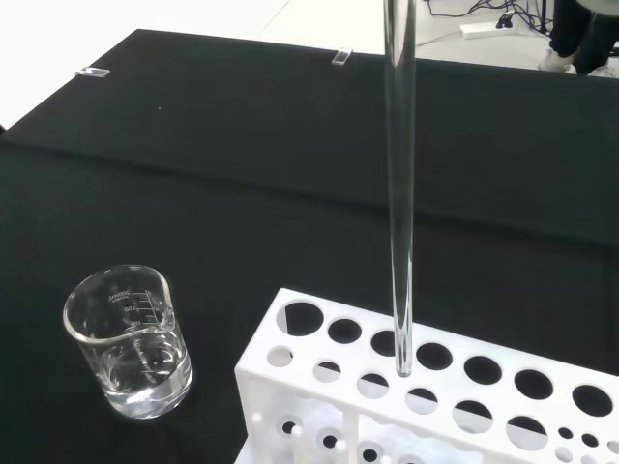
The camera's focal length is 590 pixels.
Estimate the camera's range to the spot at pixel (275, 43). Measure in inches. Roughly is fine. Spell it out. Thirty-six inches.
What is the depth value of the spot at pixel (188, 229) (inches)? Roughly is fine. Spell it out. Twenty-three inches.
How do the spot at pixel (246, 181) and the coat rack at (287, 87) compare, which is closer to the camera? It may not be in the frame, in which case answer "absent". absent
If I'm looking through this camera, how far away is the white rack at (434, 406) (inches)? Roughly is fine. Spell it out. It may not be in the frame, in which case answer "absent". Thirteen inches.
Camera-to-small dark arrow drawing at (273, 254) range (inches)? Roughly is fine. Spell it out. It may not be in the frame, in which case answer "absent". absent
